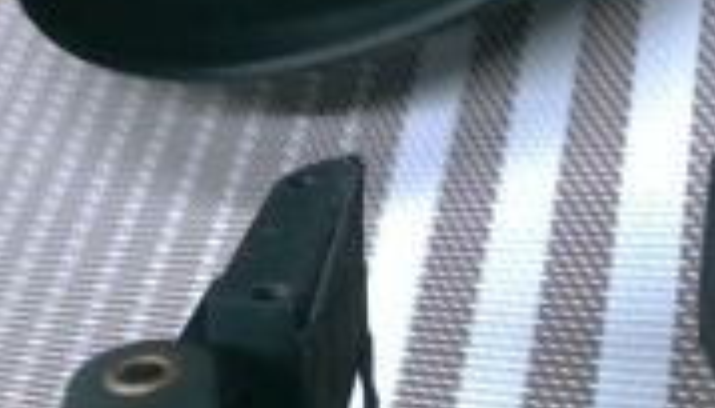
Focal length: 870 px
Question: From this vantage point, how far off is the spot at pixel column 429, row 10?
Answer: ~15.0 cm

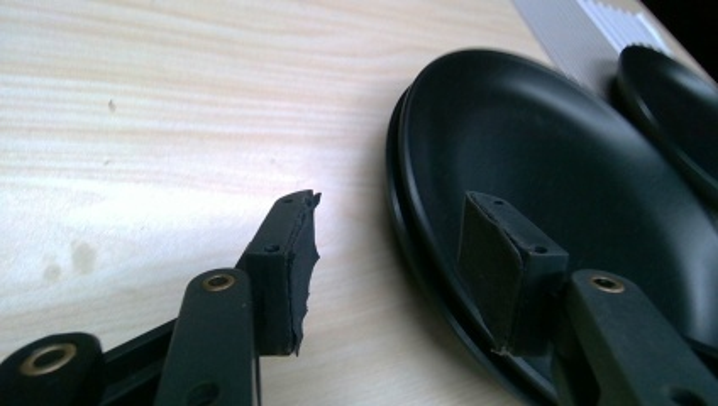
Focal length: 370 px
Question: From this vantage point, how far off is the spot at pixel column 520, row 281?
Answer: ~7.3 cm

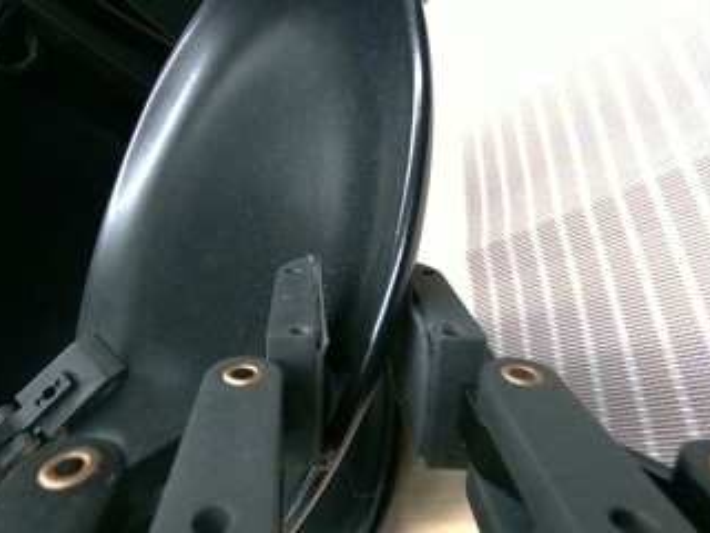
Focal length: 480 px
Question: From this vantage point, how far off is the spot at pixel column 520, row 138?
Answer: ~28.1 cm

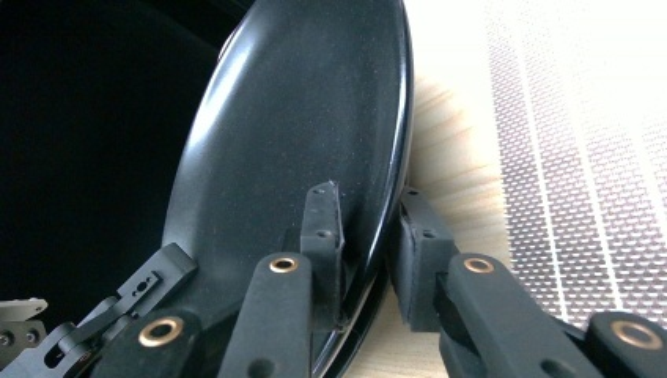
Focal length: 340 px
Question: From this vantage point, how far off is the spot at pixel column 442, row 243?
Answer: ~7.2 cm

